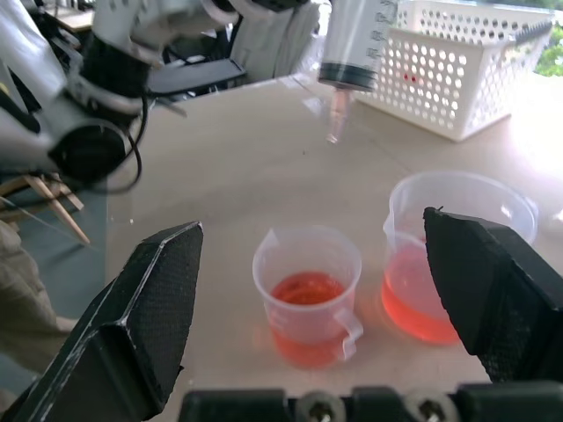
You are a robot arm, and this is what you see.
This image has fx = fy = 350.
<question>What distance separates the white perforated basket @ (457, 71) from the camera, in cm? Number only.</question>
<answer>42.6</answer>
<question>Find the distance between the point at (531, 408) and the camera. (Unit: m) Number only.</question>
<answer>0.045</answer>
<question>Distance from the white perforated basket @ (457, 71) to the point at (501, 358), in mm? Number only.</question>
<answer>449</answer>
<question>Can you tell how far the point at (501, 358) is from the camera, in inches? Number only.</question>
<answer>2.7</answer>
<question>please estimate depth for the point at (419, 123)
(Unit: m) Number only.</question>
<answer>0.513</answer>
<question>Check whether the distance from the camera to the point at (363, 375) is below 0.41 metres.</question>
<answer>Yep.</answer>
